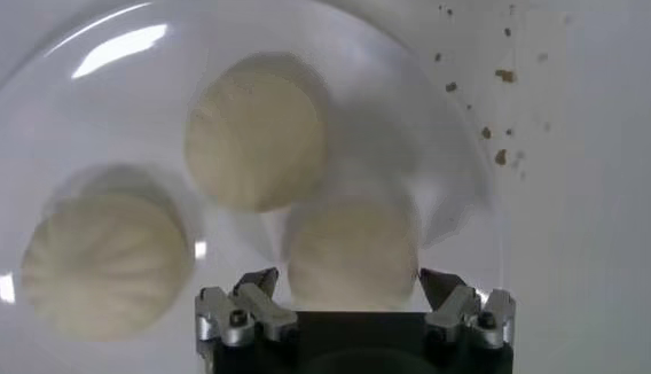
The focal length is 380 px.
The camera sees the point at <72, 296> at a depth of 18.1 centimetres.
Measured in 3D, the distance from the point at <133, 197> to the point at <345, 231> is 12.6 centimetres.
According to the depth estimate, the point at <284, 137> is 21.9 centimetres from the camera.
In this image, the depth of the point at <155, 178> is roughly 22.8 centimetres.
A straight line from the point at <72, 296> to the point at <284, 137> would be 13.3 centimetres long.
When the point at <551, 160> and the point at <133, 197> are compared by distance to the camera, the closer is the point at <133, 197>.
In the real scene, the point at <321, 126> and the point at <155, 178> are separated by 10.5 centimetres, point to point.
